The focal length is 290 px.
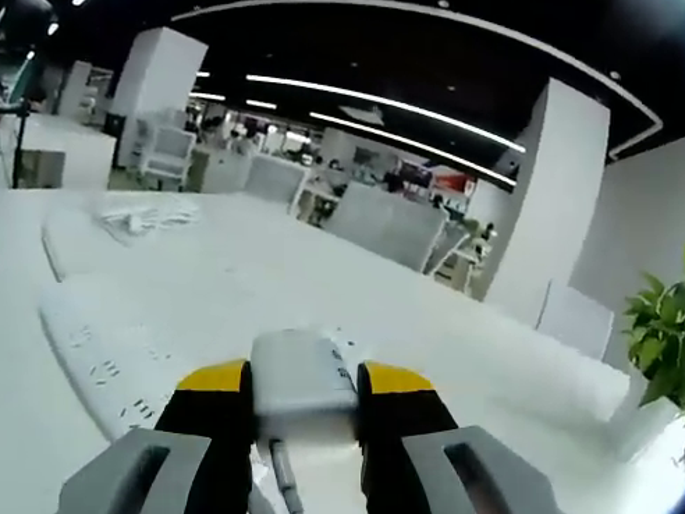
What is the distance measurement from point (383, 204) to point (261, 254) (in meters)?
0.740

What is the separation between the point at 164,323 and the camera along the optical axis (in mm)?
279

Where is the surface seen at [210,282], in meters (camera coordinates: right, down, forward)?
(-0.195, 0.040, 0.409)

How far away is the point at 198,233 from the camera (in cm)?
57.1

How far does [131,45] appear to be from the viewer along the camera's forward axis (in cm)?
319.3

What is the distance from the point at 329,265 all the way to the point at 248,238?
199mm

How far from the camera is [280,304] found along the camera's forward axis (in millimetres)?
434

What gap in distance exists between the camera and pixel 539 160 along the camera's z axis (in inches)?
79.34

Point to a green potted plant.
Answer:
[678,343]

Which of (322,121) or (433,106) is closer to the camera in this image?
(433,106)

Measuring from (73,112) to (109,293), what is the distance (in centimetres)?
582.1

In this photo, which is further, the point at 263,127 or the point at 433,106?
the point at 263,127

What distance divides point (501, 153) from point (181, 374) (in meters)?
4.618

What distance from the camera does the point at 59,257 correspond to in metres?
0.265

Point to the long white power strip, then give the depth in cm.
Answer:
(110, 357), 16.6 cm

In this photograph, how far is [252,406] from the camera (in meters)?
0.084

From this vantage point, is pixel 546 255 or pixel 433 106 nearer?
pixel 546 255

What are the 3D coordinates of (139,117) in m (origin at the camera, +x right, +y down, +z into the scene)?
(-3.012, -2.090, 3.308)

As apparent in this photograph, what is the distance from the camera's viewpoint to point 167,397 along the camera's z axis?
0.164 m

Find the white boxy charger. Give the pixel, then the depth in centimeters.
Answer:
(304, 389), 8.9 centimeters
